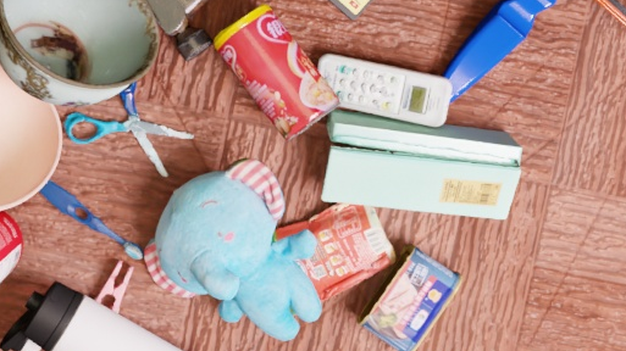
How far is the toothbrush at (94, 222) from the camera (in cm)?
110.7
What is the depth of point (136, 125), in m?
1.102
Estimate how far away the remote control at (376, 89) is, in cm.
110.2
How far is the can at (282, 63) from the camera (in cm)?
108.1
